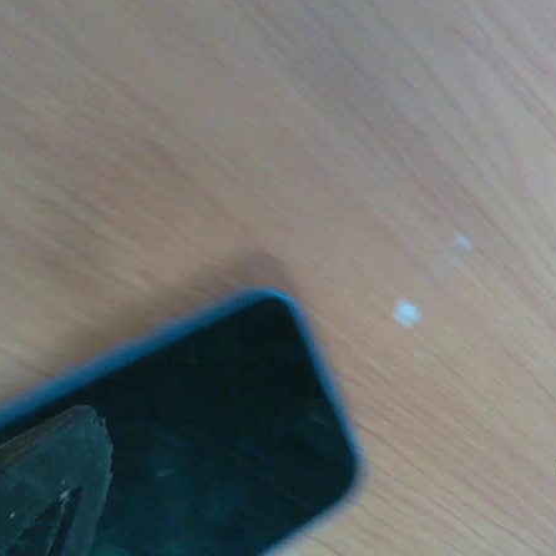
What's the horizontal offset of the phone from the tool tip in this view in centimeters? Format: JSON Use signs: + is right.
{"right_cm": -3.4}
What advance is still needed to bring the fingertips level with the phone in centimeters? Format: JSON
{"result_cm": 3.7}
